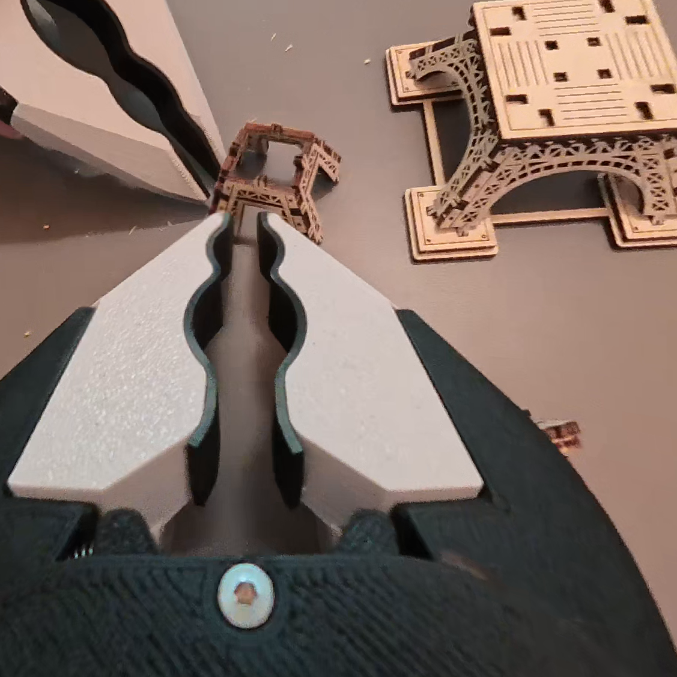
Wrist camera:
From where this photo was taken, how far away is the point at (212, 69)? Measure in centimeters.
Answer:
From the viewpoint of this photo, the point at (212, 69) is 17.4 cm away.
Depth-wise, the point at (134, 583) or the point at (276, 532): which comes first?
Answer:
The nearer to the camera, of the point at (134, 583) and the point at (276, 532), is the point at (134, 583).
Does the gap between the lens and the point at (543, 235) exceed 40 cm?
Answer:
no
